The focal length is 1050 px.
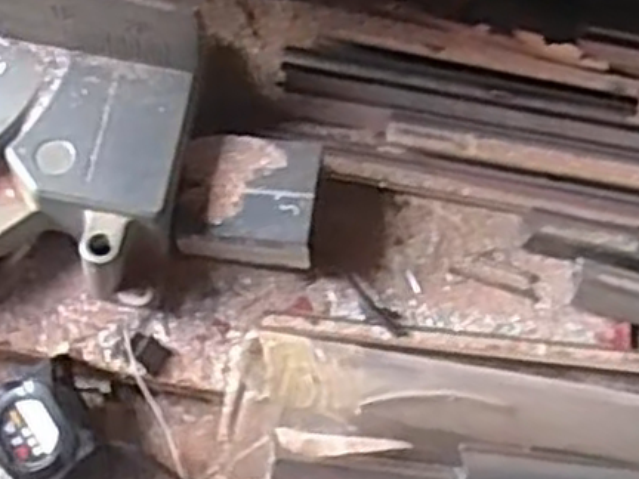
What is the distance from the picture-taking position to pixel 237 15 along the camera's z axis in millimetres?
819

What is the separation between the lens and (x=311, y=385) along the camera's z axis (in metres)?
0.645

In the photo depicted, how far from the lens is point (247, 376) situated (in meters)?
0.692

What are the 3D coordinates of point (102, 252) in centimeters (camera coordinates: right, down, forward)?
(-13.9, 0.8, 65.8)

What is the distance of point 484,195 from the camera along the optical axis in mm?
770

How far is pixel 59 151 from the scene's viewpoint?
0.663 metres

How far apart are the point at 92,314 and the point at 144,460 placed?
0.103 m

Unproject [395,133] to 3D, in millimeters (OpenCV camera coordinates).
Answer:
(54, -78, 769)

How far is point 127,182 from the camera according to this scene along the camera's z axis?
2.162ft

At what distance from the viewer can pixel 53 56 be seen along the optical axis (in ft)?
2.269

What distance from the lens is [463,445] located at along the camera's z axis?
681 mm

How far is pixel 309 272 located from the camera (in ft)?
2.414

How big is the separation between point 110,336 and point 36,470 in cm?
9.9

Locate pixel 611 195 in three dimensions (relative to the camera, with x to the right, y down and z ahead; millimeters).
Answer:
(209, -32, 770)

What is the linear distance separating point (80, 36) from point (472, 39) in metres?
0.314
